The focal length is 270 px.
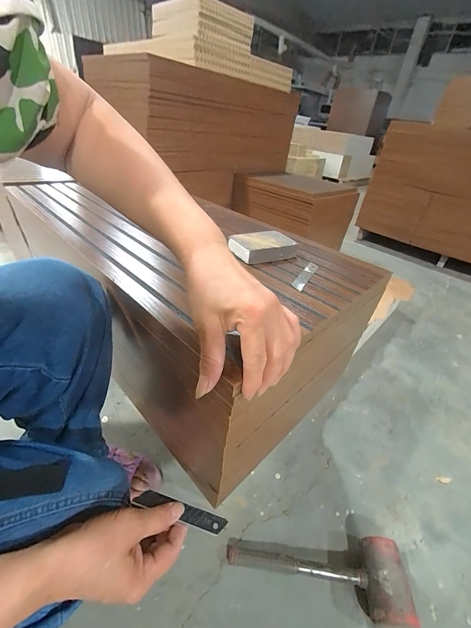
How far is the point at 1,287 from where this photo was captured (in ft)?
0.958

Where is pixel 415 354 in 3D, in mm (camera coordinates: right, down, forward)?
(649, 146, 957)

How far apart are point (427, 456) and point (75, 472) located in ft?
2.428

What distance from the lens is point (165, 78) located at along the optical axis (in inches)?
31.52

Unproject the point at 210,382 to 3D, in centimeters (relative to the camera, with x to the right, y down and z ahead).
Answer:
(-2.1, 5.8, 22.8)

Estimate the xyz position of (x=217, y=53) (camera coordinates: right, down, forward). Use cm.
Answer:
(-11.1, -170.2, 181.9)

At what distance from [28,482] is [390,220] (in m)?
1.993

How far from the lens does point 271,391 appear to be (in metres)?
0.302

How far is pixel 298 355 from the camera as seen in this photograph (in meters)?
0.306

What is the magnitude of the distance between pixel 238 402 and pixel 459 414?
0.832 metres

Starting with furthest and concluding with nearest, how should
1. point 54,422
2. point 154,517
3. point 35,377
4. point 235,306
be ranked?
point 54,422, point 35,377, point 154,517, point 235,306

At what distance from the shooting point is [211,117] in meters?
0.947

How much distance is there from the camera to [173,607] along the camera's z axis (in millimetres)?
402

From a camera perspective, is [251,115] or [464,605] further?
[251,115]

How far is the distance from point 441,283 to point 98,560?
5.801 ft

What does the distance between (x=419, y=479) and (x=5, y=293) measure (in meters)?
0.820

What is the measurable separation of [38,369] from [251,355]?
0.251m

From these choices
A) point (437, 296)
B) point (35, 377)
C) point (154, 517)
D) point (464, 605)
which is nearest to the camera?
point (154, 517)

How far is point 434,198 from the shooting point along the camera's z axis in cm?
147.8

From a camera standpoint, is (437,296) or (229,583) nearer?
(229,583)

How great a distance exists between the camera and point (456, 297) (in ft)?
4.422

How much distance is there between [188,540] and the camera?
466mm
